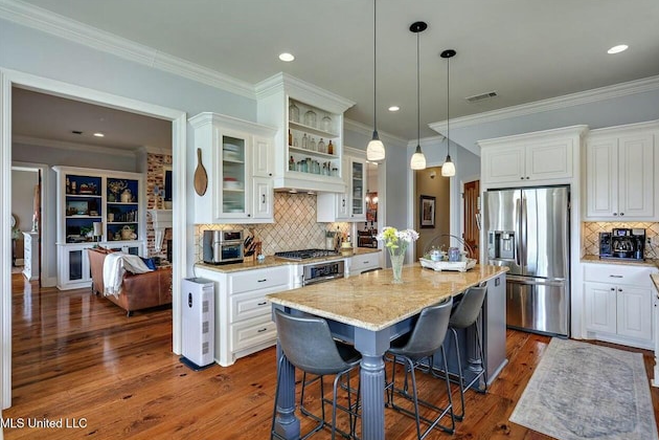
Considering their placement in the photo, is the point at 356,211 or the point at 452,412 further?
the point at 356,211

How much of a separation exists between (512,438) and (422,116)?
160 inches

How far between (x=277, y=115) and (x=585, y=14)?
2.82 meters

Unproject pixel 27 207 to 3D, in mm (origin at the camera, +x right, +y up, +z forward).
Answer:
(-8173, 329, 9414)

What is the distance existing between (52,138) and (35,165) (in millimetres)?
581

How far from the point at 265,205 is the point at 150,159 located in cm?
487

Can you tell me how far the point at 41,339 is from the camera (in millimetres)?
3870

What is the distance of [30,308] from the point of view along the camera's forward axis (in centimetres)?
517

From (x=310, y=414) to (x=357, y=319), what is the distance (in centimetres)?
118

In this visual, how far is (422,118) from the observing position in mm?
5113

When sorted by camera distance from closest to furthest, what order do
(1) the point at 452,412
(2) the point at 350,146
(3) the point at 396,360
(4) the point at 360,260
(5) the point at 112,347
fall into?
(1) the point at 452,412
(3) the point at 396,360
(5) the point at 112,347
(4) the point at 360,260
(2) the point at 350,146

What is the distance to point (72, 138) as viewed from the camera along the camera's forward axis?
21.3 feet

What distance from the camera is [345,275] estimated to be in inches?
167

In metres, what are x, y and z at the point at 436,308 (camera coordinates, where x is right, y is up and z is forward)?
(0.59, -0.49, 1.90)

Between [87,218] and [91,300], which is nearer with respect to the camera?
[91,300]

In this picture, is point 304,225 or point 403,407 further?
point 304,225

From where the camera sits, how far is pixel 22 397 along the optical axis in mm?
2651

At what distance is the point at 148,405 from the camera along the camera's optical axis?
2531 mm

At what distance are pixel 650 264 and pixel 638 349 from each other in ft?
2.88

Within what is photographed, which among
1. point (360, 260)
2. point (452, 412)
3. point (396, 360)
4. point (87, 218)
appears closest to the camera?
point (452, 412)

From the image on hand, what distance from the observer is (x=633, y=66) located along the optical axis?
343cm

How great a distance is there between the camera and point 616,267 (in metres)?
3.61

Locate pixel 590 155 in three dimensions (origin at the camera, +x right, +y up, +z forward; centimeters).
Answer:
(301, 74, 396)
